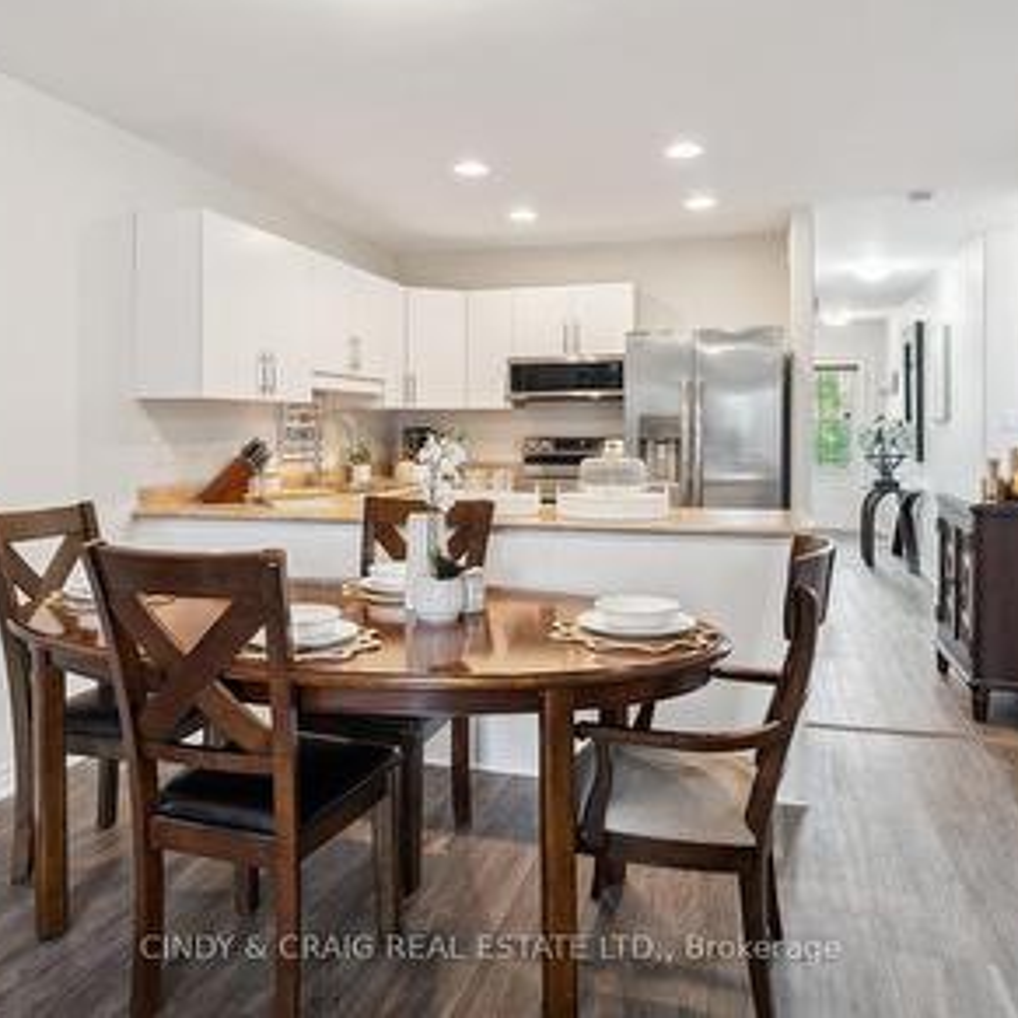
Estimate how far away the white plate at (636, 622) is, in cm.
210.0
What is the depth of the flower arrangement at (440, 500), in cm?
227.0
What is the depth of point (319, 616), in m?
2.14
